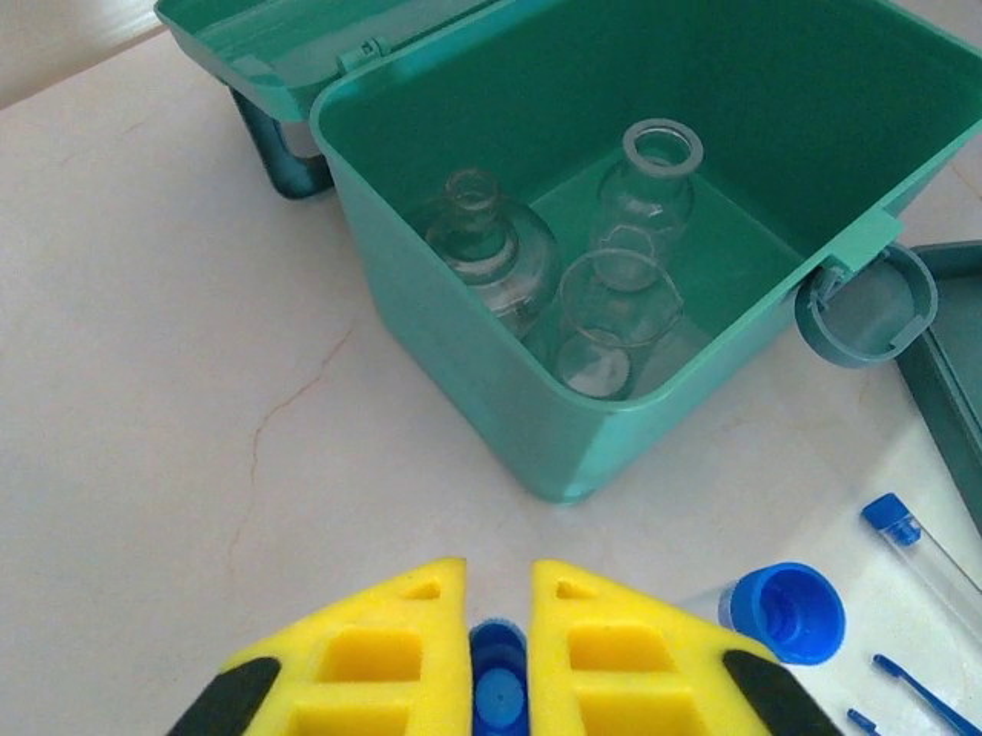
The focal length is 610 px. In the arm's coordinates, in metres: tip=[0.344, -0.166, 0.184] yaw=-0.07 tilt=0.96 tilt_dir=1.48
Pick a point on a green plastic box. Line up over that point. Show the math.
Green plastic box: at (461, 353)
Going straight down, the gripper lands at: (497, 659)
Error right in the picture: about -0.012 m
Error up in the picture: about 0.094 m
Picture right, in the arm's axes = (cos(yaw), sin(yaw)) = (cos(-0.07), sin(-0.07)) = (0.998, -0.070)
Picture up, in the arm's axes = (-sin(yaw), cos(yaw)) = (0.070, 0.998)
Move = error right * picture right + error up * picture up = -0.012 * (0.998, -0.070) + 0.094 * (0.070, 0.998) = (-0.005, 0.095) m
Goal = tip + move = (0.344, -0.166) + (-0.005, 0.095) = (0.339, -0.071) m
Length of the move = sqrt((-0.005)^2 + 0.095^2) = 0.095 m
Already lined up (within 0.02 m)? 0.095 >= 0.02, so no
